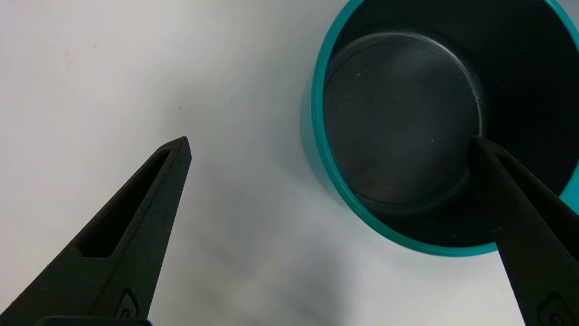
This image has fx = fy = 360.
Q1. The spot at (513, 67) is how far from the camera?
A1. 16.9cm

Q2. How far does the camera sit from the spot at (272, 245)?
A2. 19.0cm

Q3. Could you estimate how much farther the spot at (428, 278) is from the camera than the spot at (145, 239)?
A3. 11.6cm

Q4. What distance is the spot at (177, 225) from the camera at?
A4. 18.5cm

Q5. If I'm looking through this camera, how far away is the spot at (235, 259)?
A5. 18.8cm

Q6. From where this photo was taken, how far away is the spot at (127, 251)?
A6. 7.4cm

